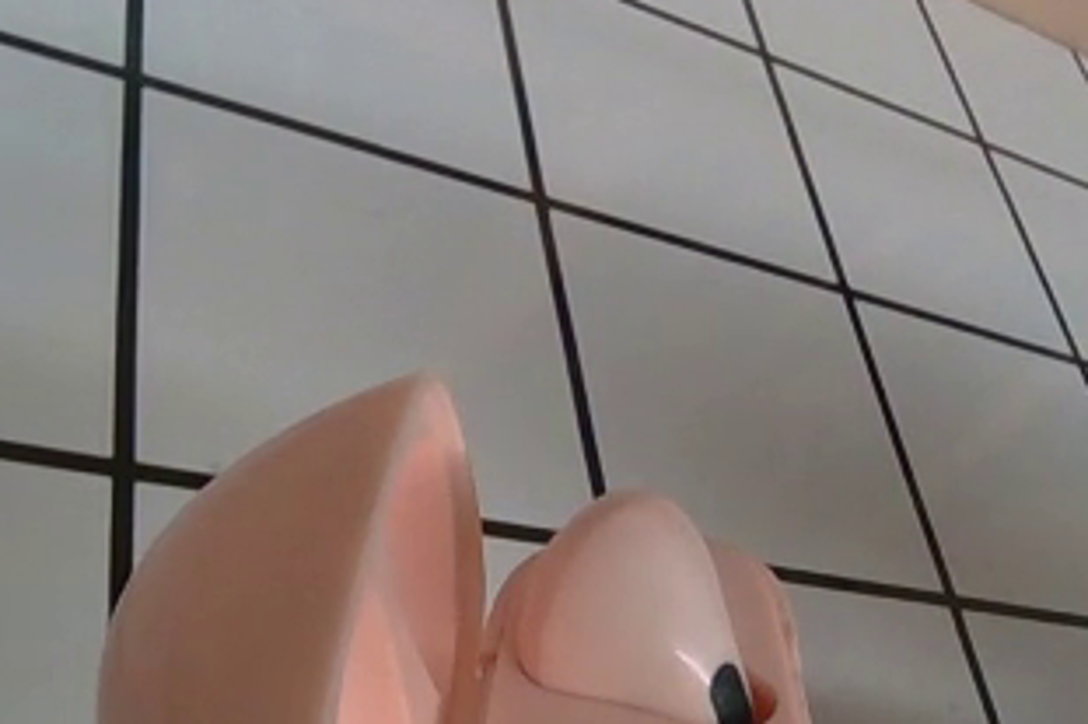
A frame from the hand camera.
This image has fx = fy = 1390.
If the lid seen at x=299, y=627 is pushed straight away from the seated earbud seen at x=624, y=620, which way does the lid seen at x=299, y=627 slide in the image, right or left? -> Left.
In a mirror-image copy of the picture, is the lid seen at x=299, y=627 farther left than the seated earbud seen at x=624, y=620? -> No.
